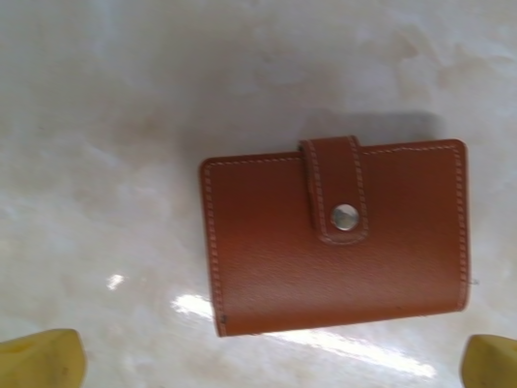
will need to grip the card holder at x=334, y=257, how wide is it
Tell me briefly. Approximately 0.104 meters.
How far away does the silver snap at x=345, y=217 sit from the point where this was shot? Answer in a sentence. I'd estimate 0.142 meters.
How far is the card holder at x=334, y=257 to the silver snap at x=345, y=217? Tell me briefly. Estimated: 0.017 meters.
